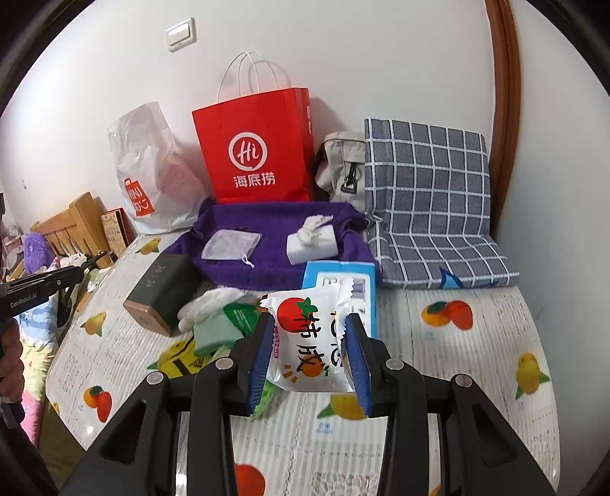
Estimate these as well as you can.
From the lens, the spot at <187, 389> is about 0.064 m away.
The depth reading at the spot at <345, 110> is 0.463 m.
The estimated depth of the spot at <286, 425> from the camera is 0.203 m.
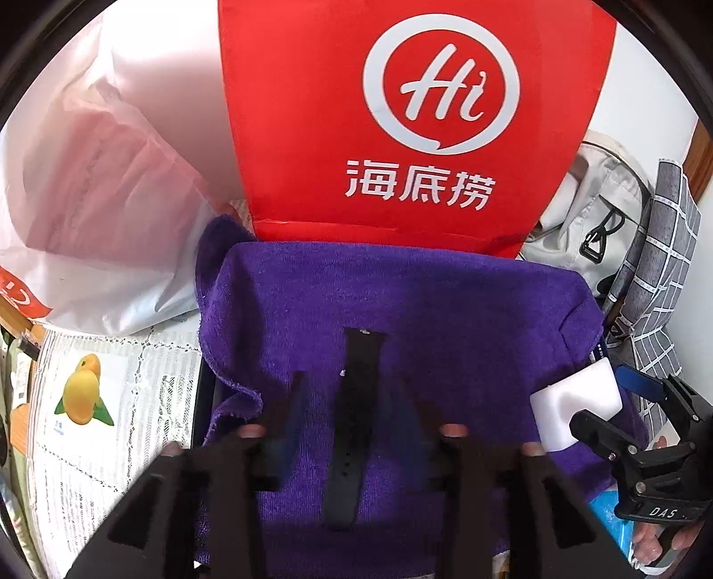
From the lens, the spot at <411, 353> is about 0.188 m away.
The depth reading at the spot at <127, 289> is 0.130 m.
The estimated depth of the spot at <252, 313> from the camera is 0.181 m.
